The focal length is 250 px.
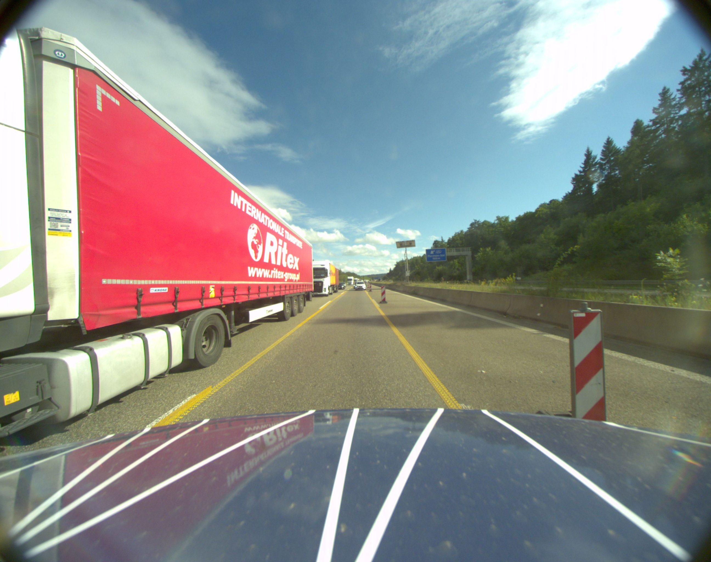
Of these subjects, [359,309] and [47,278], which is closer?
[47,278]

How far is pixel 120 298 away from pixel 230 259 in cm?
259

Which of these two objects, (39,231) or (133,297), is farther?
(133,297)

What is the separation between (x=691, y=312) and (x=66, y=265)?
9735 mm

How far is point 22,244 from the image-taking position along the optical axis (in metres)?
2.15

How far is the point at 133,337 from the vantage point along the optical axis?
4091mm

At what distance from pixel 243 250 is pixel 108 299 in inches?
136

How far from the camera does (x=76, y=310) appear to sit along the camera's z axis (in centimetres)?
251

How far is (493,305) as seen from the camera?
11.4 metres

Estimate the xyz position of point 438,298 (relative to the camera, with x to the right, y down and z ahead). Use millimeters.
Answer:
(6227, 1124, 19096)

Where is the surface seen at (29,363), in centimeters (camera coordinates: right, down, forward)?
(-294, 72, 224)

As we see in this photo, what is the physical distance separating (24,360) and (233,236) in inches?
154

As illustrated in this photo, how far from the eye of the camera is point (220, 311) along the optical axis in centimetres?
511

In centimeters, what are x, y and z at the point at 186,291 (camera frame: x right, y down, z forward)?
(-283, 13, 415)

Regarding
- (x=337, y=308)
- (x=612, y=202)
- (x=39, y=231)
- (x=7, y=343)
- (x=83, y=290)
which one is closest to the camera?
(x=7, y=343)

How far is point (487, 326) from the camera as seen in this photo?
8476 millimetres

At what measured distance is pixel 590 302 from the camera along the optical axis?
23.0 feet

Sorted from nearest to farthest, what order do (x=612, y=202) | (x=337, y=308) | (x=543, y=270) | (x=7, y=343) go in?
(x=7, y=343), (x=337, y=308), (x=543, y=270), (x=612, y=202)

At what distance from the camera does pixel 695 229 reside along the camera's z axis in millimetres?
20013

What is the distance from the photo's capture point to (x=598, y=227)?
3252 cm

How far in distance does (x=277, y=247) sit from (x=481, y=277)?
58440 millimetres

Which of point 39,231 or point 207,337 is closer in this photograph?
point 39,231

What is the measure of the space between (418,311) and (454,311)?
1775 millimetres
